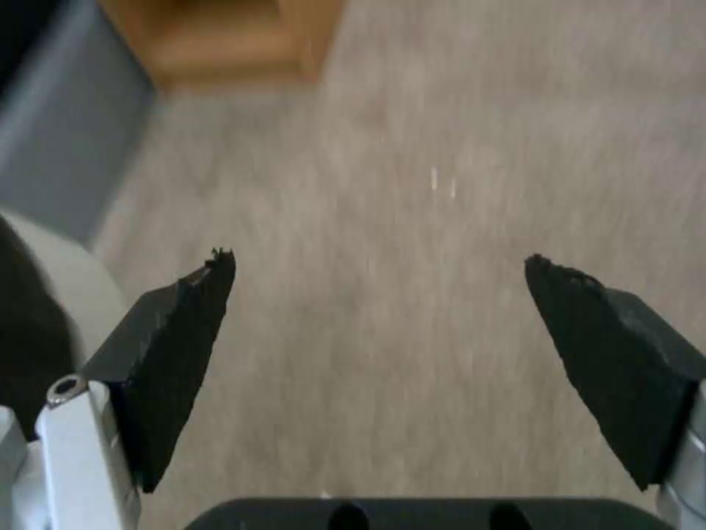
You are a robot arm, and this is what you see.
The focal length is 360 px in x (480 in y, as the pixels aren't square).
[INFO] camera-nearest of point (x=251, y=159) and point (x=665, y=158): Point (x=665, y=158)
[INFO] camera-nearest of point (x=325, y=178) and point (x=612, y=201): Point (x=612, y=201)
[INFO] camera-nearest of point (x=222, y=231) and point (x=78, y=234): Point (x=222, y=231)
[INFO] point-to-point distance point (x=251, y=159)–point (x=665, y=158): 58.4 cm
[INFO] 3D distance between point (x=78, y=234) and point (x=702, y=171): 95.3 cm
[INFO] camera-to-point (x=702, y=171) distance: 41.1 cm
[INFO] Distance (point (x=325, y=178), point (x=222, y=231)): 17.9 cm
